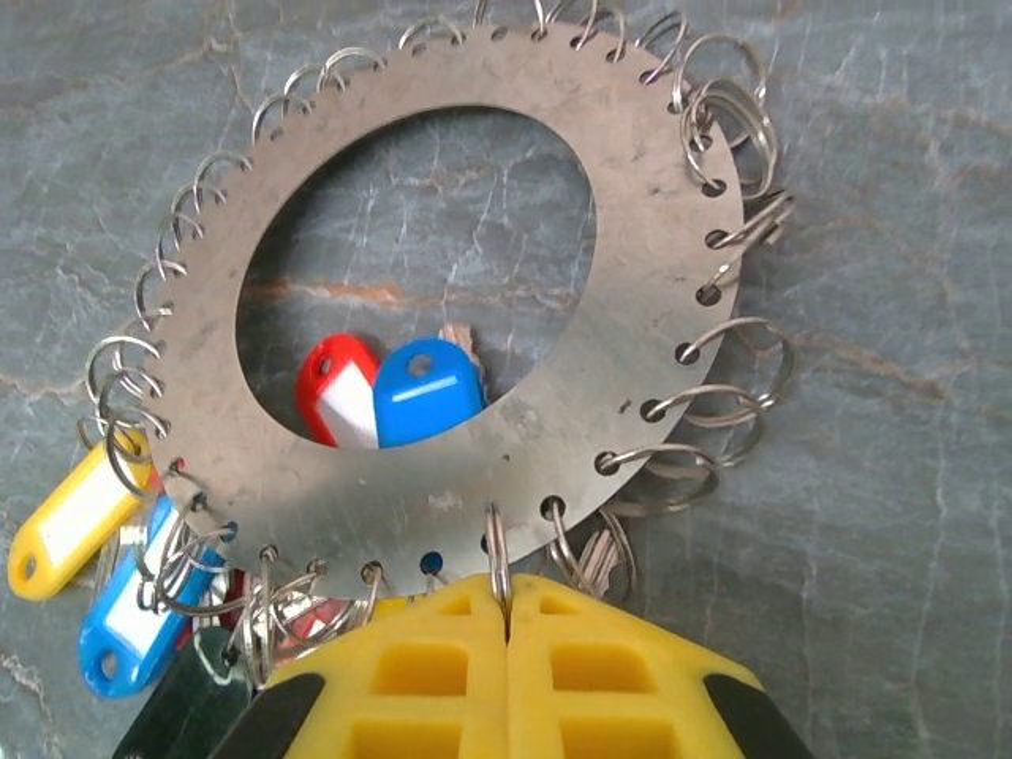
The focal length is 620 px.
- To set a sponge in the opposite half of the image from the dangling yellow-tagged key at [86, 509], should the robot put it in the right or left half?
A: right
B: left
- A
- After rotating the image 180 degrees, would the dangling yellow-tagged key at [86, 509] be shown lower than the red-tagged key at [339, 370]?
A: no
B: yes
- A
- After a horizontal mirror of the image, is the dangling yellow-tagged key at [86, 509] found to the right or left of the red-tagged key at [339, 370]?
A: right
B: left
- A
